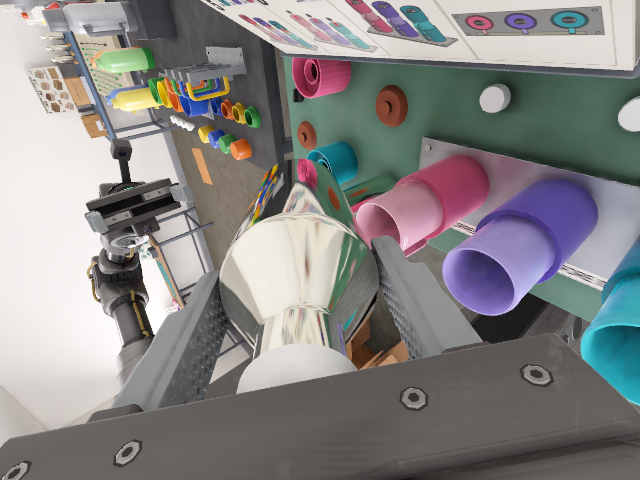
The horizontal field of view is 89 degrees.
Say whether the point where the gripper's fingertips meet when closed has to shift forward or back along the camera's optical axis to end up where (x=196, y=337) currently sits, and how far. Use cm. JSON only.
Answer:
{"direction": "back", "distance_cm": 4.1}

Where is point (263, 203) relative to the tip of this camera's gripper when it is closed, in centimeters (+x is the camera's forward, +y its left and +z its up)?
(-0.1, 1.7, 3.2)

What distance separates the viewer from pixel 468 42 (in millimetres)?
269

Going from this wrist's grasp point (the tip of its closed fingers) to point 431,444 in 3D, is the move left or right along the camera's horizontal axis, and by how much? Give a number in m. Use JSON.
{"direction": "right", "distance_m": 0.026}

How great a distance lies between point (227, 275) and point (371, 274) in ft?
0.184

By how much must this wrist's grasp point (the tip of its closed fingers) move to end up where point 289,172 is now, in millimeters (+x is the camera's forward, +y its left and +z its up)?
(46, 9, 56)

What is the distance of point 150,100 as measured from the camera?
4.695 ft

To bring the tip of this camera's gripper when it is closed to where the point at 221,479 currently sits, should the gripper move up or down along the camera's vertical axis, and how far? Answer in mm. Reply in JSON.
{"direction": "down", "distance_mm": 21}

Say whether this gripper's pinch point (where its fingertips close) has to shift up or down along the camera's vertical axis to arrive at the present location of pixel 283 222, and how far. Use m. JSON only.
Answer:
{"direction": "up", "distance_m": 0.022}

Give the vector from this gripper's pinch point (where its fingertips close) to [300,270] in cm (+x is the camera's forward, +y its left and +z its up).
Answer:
(-4.2, -0.3, 0.5)

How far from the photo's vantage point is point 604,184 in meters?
0.379

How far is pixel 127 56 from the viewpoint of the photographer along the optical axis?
1320 mm

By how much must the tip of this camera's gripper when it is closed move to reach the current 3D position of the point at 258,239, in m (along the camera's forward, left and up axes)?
(-0.031, 0.014, 0.015)

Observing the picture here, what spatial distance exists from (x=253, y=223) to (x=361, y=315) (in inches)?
2.16

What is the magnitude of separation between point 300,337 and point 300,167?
0.142m

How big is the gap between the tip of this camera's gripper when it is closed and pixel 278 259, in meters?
0.040

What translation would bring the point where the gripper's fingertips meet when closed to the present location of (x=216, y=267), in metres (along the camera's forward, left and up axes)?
(5.235, 1.705, -0.440)

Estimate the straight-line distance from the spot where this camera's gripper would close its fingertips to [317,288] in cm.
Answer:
4.6

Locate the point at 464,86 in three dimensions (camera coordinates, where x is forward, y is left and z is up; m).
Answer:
(0.468, -0.208, 0.221)

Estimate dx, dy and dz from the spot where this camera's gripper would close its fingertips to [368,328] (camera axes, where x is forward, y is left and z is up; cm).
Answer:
(219.9, -36.0, -62.4)
